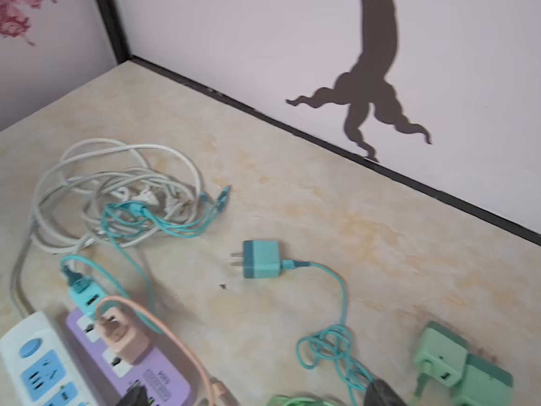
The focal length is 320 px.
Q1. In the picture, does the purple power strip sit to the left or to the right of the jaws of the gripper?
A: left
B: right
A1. A

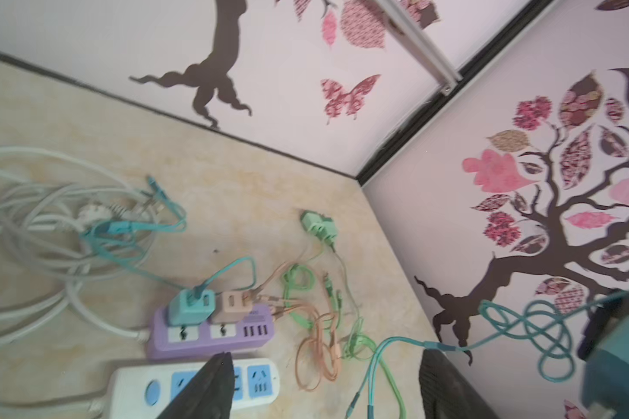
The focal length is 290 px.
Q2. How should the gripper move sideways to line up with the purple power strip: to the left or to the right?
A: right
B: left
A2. B

